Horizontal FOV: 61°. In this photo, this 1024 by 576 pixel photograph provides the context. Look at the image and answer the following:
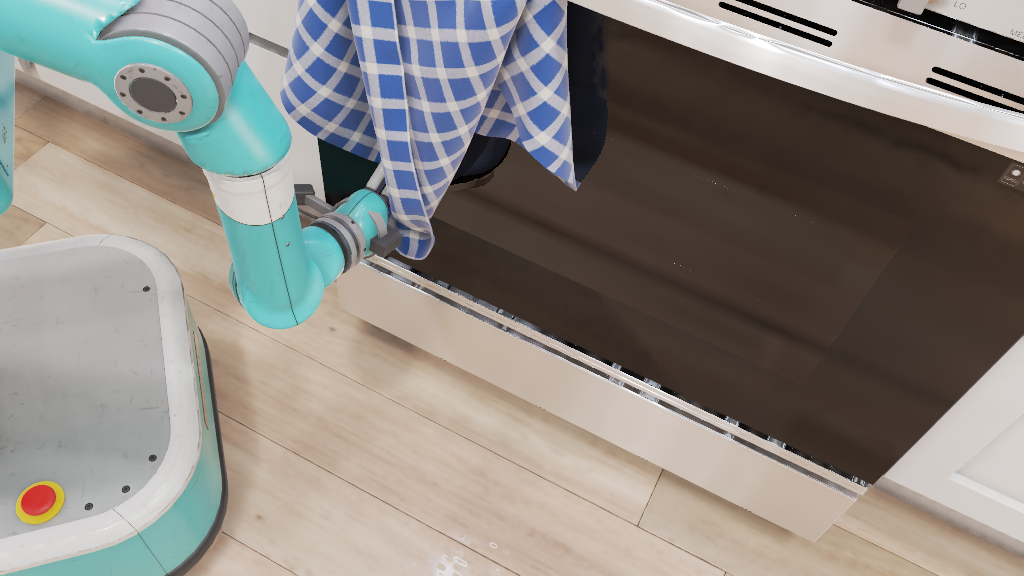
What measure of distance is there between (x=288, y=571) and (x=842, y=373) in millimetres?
734

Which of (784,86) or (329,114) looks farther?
(329,114)

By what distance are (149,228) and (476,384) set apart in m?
0.62

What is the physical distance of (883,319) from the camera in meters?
0.83

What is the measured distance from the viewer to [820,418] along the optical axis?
97.8 centimetres

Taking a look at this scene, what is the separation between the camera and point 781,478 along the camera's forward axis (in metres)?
1.10

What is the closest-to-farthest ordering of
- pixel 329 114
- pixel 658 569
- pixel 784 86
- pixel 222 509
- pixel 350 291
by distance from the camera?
pixel 784 86
pixel 329 114
pixel 222 509
pixel 658 569
pixel 350 291

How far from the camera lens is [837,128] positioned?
27.75 inches

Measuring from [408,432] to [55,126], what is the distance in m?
0.89

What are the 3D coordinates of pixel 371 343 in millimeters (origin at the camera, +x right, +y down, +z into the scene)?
(-219, 86, 1361)

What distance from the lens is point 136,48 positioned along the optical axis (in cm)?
55.6

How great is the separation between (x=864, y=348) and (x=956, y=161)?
248 mm

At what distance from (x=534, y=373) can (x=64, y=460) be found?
1.896ft

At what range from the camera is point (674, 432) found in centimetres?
113.8

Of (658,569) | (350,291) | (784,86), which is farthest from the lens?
(350,291)

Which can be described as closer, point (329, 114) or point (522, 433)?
point (329, 114)

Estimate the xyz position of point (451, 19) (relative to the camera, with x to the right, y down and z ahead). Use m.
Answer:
(-0.050, -0.221, 0.719)

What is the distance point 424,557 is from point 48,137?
1027mm

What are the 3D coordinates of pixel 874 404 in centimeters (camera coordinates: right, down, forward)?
(38.1, 12.2, 91.9)

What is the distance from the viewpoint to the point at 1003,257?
0.72 m

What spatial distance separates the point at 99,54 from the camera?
0.56 m

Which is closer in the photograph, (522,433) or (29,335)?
(29,335)

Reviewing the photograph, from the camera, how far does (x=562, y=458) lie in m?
1.27
